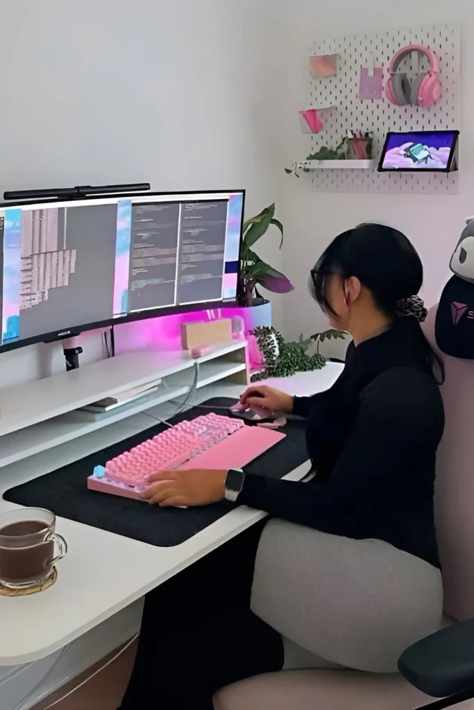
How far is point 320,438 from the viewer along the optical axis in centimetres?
144

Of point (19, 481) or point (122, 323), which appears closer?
point (19, 481)

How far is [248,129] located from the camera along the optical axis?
2.41 meters

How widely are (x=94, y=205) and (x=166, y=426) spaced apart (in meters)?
0.52

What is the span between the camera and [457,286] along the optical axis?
133cm

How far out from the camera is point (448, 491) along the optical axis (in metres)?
1.38

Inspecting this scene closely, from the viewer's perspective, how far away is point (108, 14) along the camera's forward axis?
1.85m

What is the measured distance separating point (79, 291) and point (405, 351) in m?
0.76

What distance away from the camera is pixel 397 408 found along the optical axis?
1249 millimetres

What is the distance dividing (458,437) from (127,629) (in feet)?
4.08

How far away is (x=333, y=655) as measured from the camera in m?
1.23

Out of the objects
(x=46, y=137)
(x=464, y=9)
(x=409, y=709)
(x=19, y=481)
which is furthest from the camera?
(x=464, y=9)

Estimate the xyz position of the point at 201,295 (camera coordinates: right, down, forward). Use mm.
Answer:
(-95, -159, 2012)

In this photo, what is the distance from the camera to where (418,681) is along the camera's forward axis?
39.4 inches

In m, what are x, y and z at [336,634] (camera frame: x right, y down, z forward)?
(0.16, 0.46, 1.22)

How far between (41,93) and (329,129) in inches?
42.4

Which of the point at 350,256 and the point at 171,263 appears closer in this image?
the point at 350,256

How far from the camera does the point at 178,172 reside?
7.00ft

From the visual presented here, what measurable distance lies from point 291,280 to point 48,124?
46.0 inches

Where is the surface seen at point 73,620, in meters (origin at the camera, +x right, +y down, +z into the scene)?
(-0.22, 0.36, 1.01)

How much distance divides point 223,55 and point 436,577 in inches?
65.3

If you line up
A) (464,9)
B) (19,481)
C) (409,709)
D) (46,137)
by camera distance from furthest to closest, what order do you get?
(464,9) > (46,137) > (19,481) > (409,709)

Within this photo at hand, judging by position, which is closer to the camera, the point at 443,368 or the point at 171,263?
the point at 443,368
